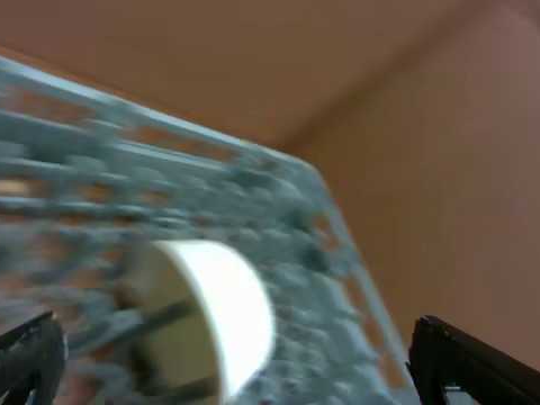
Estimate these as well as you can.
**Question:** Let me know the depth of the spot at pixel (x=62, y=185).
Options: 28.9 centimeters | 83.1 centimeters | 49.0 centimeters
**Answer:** 28.9 centimeters

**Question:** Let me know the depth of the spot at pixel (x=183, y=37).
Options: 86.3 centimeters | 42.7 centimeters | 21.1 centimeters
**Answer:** 42.7 centimeters

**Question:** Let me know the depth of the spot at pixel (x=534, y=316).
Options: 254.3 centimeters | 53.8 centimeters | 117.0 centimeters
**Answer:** 53.8 centimeters

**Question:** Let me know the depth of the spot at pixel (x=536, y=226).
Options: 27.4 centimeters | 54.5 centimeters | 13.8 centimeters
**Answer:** 54.5 centimeters

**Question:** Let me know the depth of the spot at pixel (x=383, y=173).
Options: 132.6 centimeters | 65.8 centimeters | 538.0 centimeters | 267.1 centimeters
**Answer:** 65.8 centimeters

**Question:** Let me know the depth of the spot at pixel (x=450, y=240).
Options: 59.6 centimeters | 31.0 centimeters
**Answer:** 59.6 centimeters

